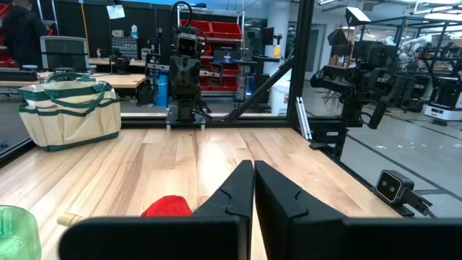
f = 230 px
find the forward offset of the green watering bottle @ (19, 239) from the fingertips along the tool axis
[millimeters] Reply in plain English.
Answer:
Depth-wise, along the approach, the green watering bottle @ (19, 239) lies in front of the fingers by 80 millimeters.
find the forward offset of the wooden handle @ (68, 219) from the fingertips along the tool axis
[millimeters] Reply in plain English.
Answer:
Depth-wise, along the approach, the wooden handle @ (68, 219) lies in front of the fingers by 149 millimeters.
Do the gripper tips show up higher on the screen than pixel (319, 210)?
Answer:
Yes.
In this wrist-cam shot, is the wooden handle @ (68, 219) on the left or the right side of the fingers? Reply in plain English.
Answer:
With the gripper as reference, the wooden handle @ (68, 219) sits to the left.
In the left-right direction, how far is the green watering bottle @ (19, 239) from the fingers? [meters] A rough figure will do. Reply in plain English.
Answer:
The side offset from the fingertips to the green watering bottle @ (19, 239) works out to 0.22 meters to the left.
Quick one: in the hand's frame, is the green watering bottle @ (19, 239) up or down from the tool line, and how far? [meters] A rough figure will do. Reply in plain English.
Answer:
The up/down move of the end effector in its own frame that lines it up with the green watering bottle @ (19, 239) is 0.12 meters down.
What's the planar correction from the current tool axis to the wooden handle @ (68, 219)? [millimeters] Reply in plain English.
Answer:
Aligning the claw with the wooden handle @ (68, 219) in the gripper's frame takes 227 millimeters to the left and 155 millimeters down.
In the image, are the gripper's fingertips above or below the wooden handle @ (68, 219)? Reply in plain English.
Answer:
The gripper's fingertips appear above the wooden handle @ (68, 219) in the image.
